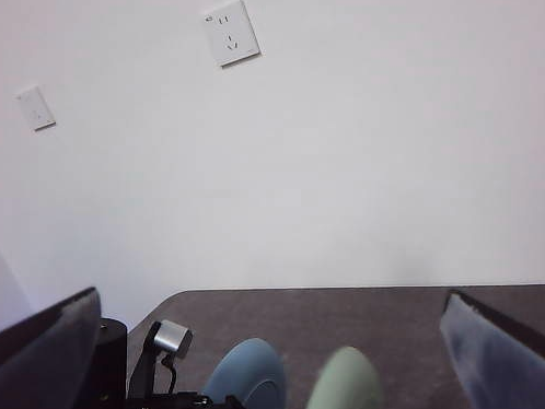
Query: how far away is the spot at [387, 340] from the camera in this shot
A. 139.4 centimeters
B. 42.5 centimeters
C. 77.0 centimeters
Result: C
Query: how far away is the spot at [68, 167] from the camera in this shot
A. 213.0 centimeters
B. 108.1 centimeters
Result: B
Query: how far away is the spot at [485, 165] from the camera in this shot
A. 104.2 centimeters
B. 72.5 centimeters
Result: B
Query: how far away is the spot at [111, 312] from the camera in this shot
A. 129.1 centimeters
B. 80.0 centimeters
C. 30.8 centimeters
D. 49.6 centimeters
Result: A
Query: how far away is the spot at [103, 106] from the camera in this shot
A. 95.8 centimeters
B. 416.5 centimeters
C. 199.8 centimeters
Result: A
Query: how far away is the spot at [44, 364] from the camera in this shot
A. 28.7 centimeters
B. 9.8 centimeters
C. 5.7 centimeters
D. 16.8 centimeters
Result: B
